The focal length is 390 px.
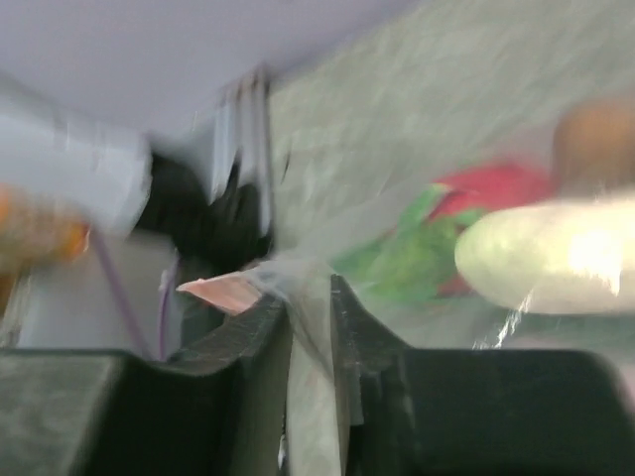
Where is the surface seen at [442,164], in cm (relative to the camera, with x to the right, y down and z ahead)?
(11.0, -6.8, 36.7)

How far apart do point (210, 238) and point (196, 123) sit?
315 millimetres

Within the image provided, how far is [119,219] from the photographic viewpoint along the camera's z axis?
32.6 cm

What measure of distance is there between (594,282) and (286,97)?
451mm

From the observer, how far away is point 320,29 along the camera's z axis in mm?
536

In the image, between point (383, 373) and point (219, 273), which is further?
point (219, 273)

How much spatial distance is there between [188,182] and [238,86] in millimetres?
310

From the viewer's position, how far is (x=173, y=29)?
1.701 ft

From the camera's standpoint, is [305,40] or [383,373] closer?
[383,373]

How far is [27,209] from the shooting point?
0.553m

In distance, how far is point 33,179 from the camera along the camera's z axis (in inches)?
11.12

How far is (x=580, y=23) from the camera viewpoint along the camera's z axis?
13.90 inches

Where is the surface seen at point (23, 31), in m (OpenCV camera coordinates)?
(-0.383, -0.260, 0.491)

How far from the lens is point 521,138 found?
1.103ft

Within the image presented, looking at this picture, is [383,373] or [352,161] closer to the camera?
[383,373]

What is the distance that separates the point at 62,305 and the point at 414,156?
0.577 metres

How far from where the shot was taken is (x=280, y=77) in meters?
0.596

